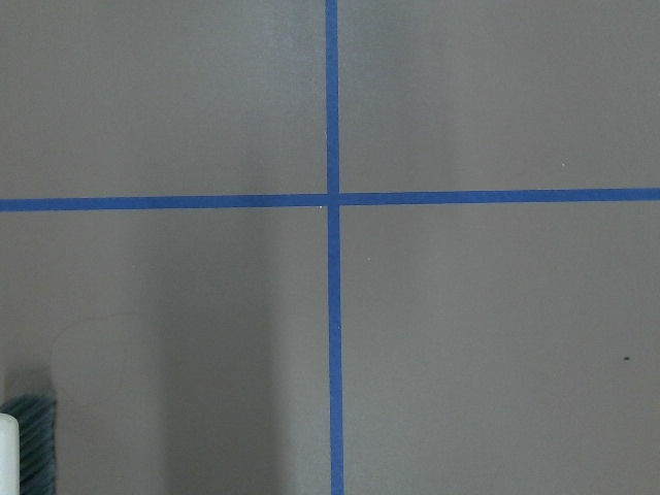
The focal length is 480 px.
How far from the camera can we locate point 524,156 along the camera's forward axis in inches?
14.98

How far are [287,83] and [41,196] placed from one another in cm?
21.8

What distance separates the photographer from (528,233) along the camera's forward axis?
378 millimetres

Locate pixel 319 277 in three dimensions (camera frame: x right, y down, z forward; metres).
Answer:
(-0.010, 0.025, 0.378)

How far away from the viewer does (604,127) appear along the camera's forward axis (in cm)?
38.1

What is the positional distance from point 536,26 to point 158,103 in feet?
1.026

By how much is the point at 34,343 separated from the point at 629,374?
0.470 meters

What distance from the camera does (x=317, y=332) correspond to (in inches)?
14.81

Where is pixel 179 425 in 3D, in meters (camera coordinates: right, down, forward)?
(-0.119, 0.141, 0.374)

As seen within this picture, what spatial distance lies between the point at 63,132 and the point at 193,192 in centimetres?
11.7

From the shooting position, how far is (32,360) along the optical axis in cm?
37.8

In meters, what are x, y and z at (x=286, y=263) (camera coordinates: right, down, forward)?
(-0.036, 0.014, 0.379)

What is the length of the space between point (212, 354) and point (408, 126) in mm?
239

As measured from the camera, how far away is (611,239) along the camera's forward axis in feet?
1.236

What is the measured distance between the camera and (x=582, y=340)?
37.3 cm

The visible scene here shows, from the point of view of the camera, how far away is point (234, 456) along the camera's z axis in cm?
37.2

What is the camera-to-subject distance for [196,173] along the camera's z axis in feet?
1.257

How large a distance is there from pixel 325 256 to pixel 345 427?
13.5 cm
